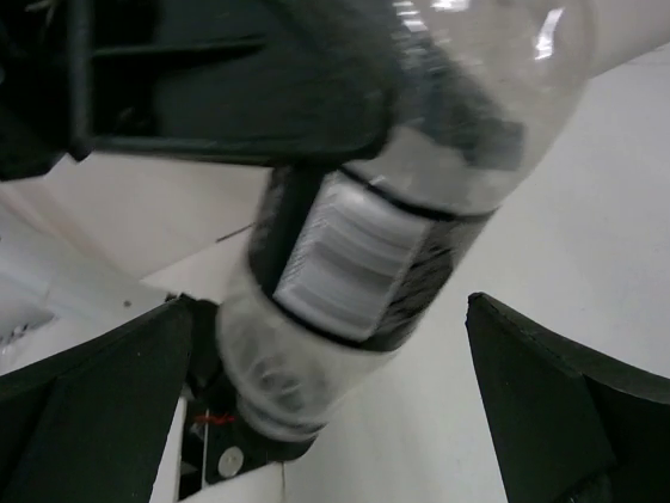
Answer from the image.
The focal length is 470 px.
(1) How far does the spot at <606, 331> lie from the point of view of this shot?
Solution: 40.8 cm from the camera.
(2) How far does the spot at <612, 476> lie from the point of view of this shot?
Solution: 6.9 cm from the camera.
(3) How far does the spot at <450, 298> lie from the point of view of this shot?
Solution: 50.7 cm from the camera.
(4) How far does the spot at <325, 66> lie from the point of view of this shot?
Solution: 9.2 cm from the camera.
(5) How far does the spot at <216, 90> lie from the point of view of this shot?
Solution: 11.0 cm from the camera.
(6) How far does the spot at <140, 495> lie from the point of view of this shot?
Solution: 11.2 cm from the camera.
